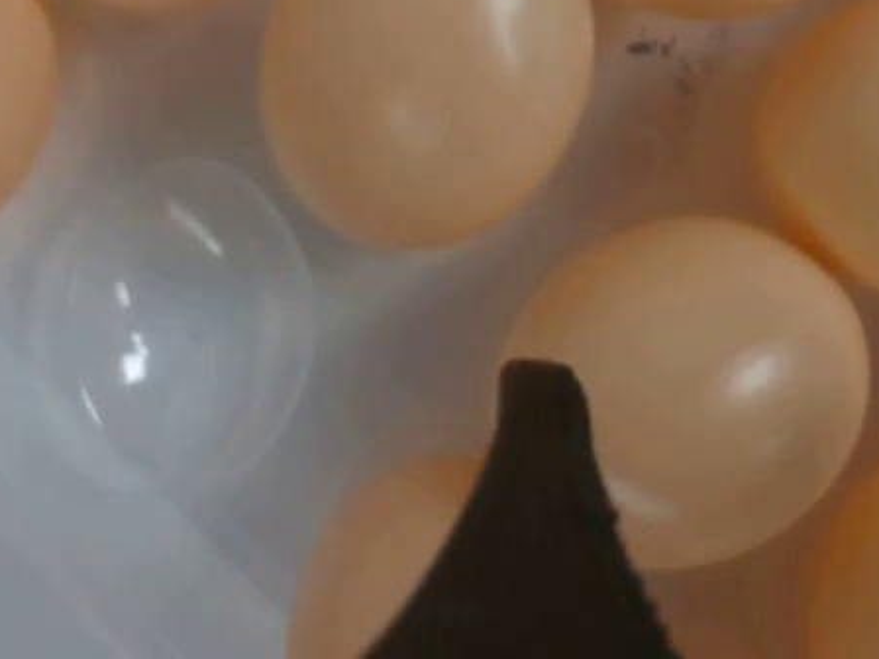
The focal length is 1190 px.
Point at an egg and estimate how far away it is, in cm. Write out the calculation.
Pixel: (711, 344)
Edges: (619, 236), (797, 518)
Apparent size = √((797 − 619)² + (518 − 236)²) = 333 px
Physical size ≈ 4.4 cm
Depth = focal length × physical size / apparent size = 1190 × 4.4 / 333 = 15.7 cm
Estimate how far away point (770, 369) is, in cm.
15.2
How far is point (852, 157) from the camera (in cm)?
15.1
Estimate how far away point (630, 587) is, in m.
0.074
